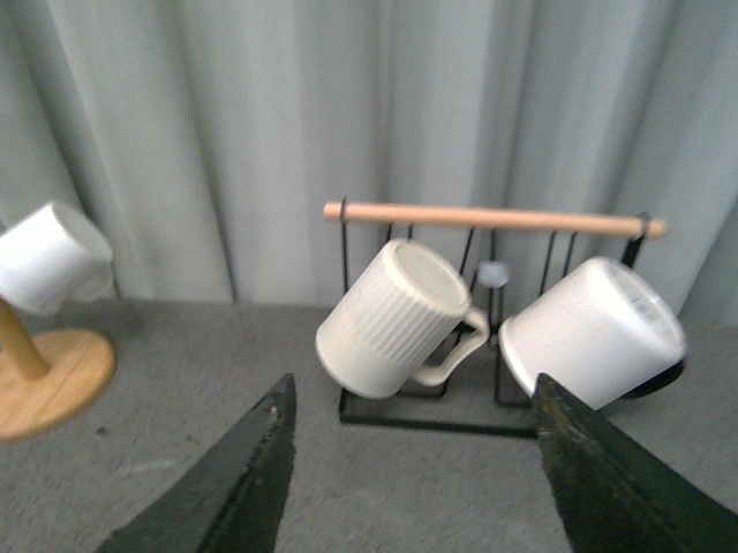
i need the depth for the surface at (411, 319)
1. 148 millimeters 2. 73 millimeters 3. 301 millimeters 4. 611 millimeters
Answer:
3.
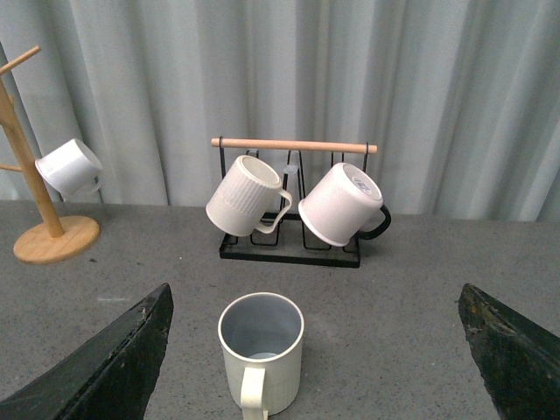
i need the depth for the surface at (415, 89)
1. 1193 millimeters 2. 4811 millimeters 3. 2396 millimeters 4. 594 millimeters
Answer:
4.
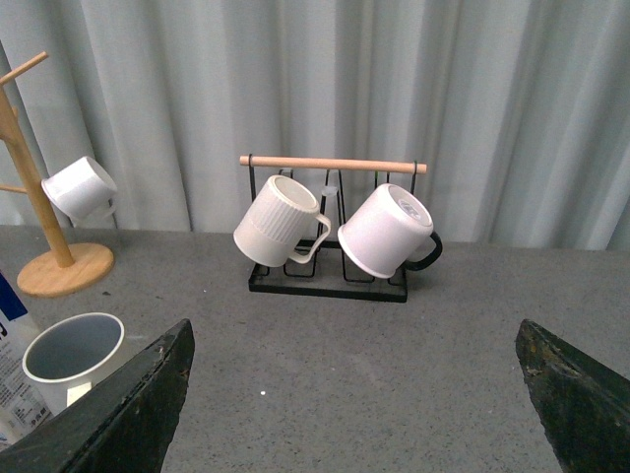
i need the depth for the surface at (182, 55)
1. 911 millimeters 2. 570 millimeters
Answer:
2.
